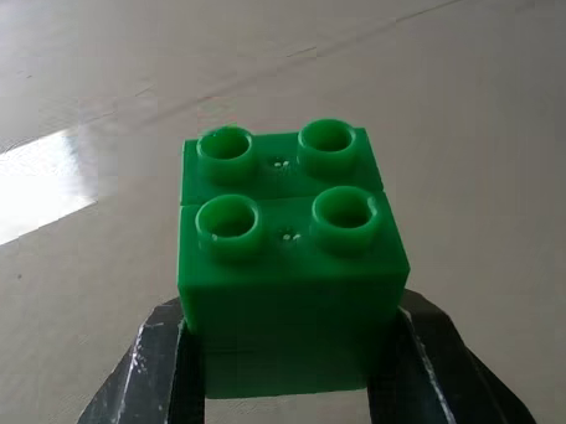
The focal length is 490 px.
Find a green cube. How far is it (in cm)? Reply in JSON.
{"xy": [293, 265], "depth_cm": 7.0}
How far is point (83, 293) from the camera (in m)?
0.137
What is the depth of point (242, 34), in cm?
24.6
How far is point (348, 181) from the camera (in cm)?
8.0
